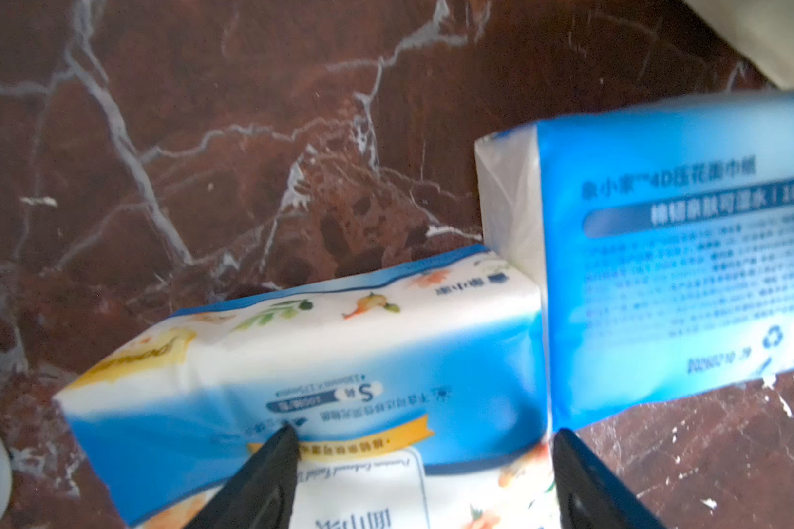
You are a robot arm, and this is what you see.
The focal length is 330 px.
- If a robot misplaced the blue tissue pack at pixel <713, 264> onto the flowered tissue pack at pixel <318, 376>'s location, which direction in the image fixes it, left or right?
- Right
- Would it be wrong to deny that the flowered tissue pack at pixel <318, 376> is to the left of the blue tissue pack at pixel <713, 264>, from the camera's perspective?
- Yes
